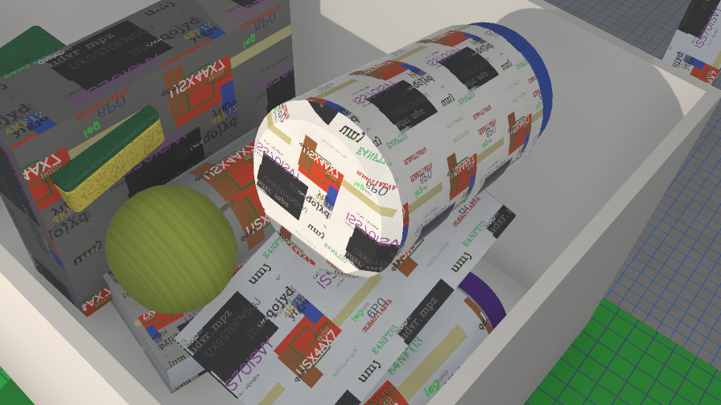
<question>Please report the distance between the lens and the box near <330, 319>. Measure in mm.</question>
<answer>363 mm</answer>
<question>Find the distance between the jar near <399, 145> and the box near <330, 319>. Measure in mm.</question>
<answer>119 mm</answer>
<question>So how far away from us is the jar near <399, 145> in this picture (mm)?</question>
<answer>282 mm</answer>
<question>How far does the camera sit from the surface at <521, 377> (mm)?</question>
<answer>368 mm</answer>
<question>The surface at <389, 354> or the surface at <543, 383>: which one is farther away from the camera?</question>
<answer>the surface at <543, 383></answer>
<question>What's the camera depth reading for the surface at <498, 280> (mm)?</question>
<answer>543 mm</answer>
